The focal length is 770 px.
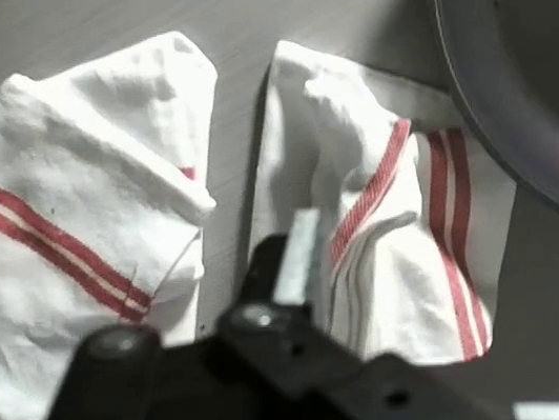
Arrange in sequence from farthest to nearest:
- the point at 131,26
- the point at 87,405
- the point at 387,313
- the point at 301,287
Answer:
the point at 131,26 > the point at 387,313 > the point at 301,287 > the point at 87,405

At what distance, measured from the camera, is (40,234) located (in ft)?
1.599

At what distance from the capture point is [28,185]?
48.2cm

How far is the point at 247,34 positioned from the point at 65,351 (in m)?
0.222

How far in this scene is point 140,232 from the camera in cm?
47.2

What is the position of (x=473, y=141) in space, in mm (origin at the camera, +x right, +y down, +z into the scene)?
(115, -40, 445)

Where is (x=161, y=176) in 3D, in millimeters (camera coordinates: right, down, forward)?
(-67, -20, 458)

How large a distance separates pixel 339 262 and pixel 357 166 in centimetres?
5.6

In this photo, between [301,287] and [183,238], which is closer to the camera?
[301,287]

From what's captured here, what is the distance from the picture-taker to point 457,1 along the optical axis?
41.0 centimetres

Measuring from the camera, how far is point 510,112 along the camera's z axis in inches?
16.76

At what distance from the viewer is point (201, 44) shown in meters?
0.467

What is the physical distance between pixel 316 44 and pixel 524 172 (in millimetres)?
146

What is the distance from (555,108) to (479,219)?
79 mm

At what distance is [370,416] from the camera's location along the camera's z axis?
0.291ft

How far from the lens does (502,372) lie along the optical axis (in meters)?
0.496

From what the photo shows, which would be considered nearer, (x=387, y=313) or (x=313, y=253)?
(x=313, y=253)

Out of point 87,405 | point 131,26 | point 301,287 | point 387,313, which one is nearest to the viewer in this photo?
point 87,405

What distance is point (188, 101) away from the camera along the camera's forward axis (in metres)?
0.454

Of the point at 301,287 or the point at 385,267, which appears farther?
the point at 385,267

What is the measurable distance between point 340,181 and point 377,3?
108 millimetres

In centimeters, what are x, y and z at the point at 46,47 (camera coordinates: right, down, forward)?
(-13.8, -9.8, 48.5)

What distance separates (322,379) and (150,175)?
0.371 m
